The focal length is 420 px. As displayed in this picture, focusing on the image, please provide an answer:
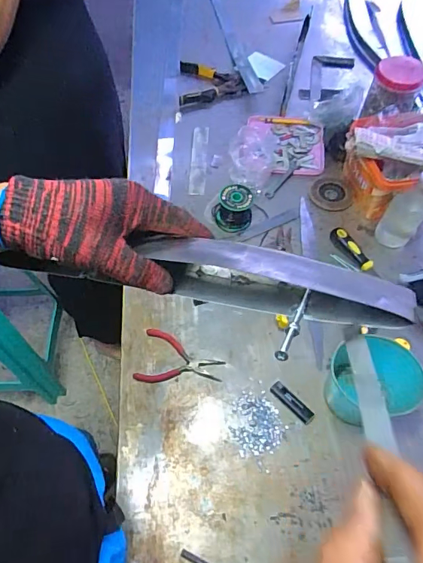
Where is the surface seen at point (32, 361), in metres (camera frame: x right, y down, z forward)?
(-0.523, 0.236, 1.191)

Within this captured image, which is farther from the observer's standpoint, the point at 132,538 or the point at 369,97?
the point at 369,97

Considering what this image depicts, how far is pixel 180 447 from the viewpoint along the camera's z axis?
0.67 metres

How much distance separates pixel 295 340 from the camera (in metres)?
0.77

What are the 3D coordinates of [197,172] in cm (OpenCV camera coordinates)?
(-3.8, -25.4, 101.5)

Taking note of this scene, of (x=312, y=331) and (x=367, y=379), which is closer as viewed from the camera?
(x=367, y=379)

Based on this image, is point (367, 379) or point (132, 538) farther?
point (132, 538)

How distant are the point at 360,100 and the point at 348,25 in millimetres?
505

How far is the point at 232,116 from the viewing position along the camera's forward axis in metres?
1.11

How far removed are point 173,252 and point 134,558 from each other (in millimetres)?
499

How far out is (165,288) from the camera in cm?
33.3

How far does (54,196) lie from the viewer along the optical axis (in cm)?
30.5

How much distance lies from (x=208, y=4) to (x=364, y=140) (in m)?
1.05

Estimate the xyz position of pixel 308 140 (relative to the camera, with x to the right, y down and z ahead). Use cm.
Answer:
(22.8, -33.6, 105.8)

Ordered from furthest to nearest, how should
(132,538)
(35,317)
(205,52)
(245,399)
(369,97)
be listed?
(35,317), (205,52), (369,97), (245,399), (132,538)

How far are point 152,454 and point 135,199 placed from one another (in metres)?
0.48

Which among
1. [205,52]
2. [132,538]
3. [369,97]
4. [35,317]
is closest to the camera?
[132,538]

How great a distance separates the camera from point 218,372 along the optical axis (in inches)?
29.12

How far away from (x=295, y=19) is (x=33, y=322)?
1380 mm

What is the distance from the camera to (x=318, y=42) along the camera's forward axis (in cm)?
131.3

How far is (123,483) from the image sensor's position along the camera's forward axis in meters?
0.64

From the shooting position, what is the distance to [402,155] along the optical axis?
840mm

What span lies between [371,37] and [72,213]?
4.461 ft
